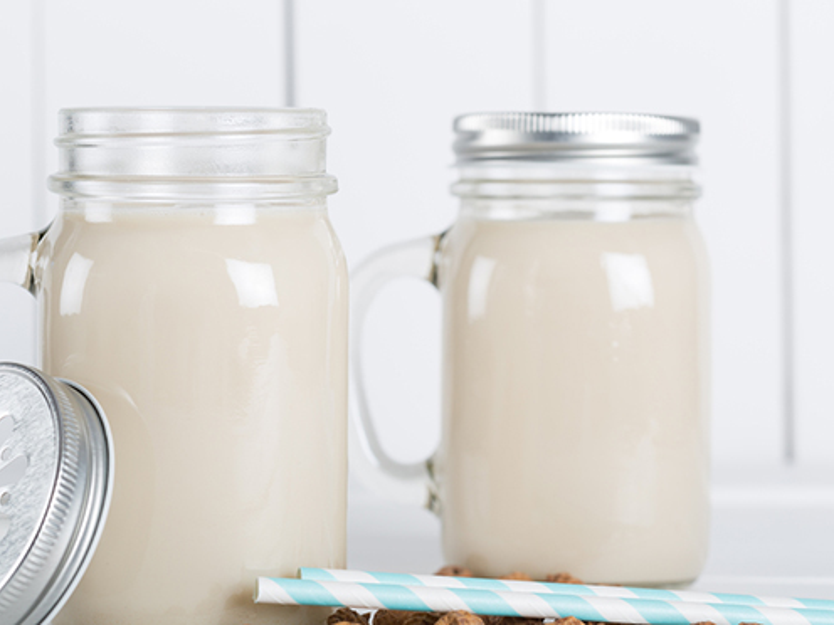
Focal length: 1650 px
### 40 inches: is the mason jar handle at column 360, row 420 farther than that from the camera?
Nope

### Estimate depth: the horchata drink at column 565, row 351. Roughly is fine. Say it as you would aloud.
Eighteen inches

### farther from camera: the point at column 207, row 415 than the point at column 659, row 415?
Nope

